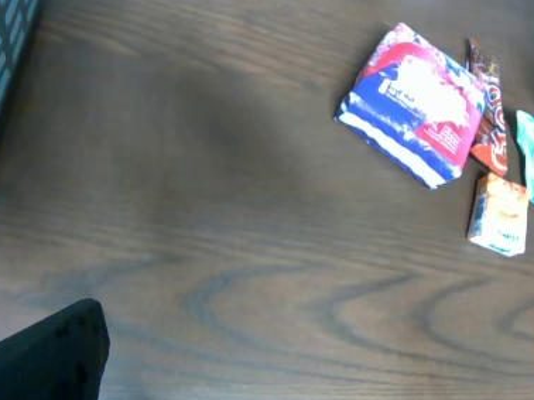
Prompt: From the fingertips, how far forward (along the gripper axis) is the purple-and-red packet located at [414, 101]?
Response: 0.374m more.

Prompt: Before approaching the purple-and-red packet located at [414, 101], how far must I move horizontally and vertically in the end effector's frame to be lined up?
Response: The gripper should go 0.091m right and 0.076m down.

